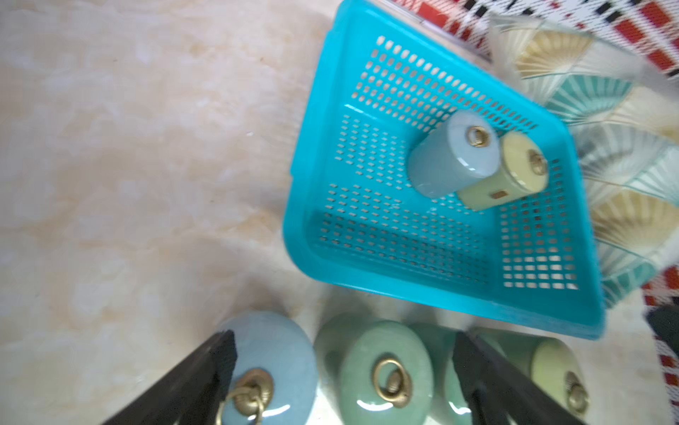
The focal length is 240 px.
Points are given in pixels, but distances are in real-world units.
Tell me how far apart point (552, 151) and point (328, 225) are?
339mm

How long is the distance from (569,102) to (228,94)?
17.56 inches

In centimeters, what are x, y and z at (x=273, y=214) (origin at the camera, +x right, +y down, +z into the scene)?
(-7.4, 0.5, 25.8)

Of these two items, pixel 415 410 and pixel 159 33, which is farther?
pixel 159 33

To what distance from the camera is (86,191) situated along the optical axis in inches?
8.06

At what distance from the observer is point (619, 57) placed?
32.1 cm

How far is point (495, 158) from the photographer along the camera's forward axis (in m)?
0.278

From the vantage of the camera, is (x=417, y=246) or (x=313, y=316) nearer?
(x=313, y=316)

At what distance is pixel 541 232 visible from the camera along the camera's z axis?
12.74 inches

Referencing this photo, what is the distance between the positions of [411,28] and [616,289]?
0.367 meters

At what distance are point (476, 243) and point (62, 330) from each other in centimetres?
44.8

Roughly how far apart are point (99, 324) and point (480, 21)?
72.6 cm

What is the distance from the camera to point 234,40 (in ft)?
0.966

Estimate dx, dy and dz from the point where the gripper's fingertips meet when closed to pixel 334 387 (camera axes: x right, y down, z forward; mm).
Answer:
(-6, 66, 72)

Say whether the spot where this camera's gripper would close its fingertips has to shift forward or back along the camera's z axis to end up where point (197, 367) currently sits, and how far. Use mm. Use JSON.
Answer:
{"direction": "back", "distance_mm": 19}

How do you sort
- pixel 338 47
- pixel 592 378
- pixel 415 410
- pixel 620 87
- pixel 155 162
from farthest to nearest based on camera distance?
pixel 592 378, pixel 620 87, pixel 155 162, pixel 338 47, pixel 415 410

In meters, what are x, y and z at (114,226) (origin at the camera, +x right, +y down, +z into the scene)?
(-0.197, 0.014, 0.206)

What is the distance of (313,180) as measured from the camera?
175mm

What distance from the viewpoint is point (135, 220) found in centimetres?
21.2

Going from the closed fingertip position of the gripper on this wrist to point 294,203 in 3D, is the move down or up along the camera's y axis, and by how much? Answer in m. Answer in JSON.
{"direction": "up", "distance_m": 0.054}

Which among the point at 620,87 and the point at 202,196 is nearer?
the point at 202,196

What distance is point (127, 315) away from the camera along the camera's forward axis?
19.4 cm

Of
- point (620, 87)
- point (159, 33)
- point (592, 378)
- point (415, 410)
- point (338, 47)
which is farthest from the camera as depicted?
point (592, 378)

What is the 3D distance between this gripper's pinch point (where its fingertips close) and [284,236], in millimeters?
78

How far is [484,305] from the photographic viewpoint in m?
0.197

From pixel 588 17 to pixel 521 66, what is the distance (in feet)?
0.913

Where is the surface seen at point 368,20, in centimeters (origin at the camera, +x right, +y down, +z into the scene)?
(2.7, -18.1, 24.4)
